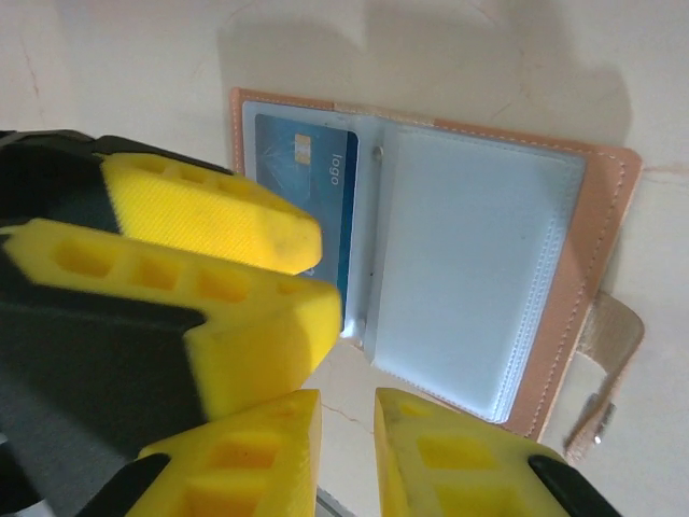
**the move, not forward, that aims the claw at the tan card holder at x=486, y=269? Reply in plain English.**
In the wrist camera view, aligning the jaws with the tan card holder at x=486, y=269 takes a move of 43 millimeters to the right and 10 millimeters up.

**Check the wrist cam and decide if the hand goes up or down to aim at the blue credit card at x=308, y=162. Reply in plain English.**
In the wrist camera frame, the gripper points at the blue credit card at x=308, y=162 by going up.

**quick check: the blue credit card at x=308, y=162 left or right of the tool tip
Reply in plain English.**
The blue credit card at x=308, y=162 lies to the gripper's left.

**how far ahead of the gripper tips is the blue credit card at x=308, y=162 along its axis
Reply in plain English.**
The axial distance from the jaws to the blue credit card at x=308, y=162 is 96 millimeters.

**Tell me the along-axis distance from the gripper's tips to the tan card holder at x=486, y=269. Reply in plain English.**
The approach depth from the fingertips to the tan card holder at x=486, y=269 is about 47 millimeters.

